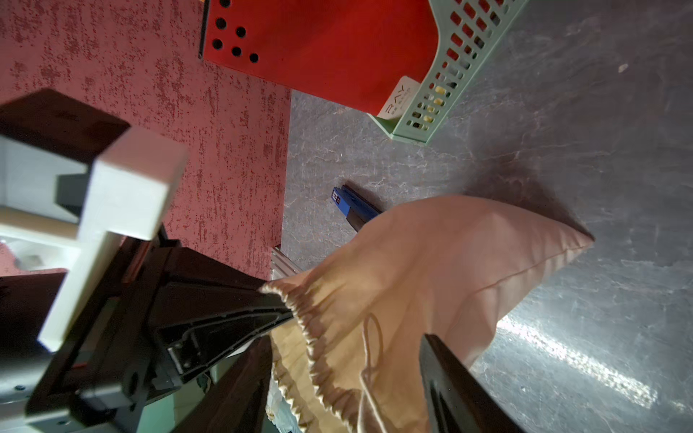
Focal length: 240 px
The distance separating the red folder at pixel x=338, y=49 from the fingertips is 24.9 centimetres.
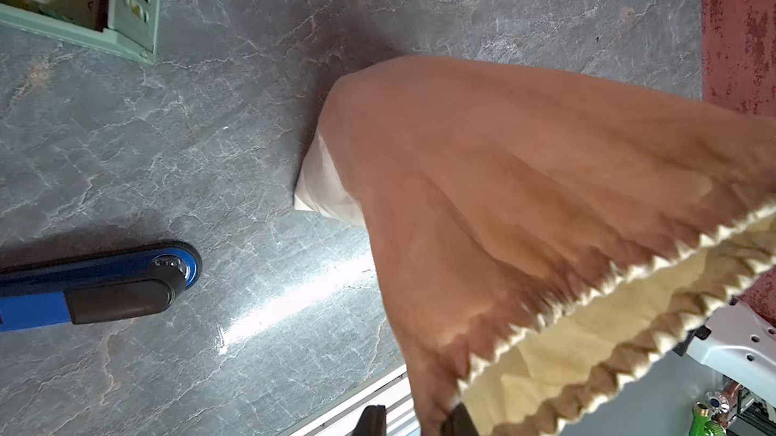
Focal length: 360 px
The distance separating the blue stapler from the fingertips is 28.0 centimetres.
